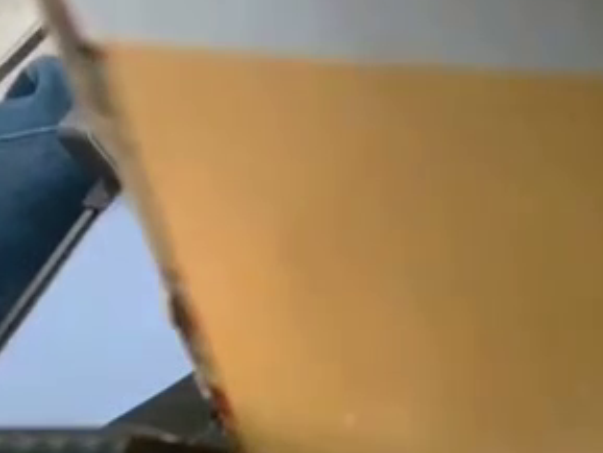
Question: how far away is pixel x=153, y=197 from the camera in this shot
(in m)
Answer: Approximately 0.056 m.

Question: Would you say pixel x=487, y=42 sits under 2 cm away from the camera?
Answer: No.

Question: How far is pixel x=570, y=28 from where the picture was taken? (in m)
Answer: Its depth is about 0.041 m.

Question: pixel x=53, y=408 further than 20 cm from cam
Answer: Yes.

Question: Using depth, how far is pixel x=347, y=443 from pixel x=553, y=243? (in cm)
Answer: Around 2.8 cm.

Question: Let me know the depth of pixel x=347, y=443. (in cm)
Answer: Looks like 6.3 cm.

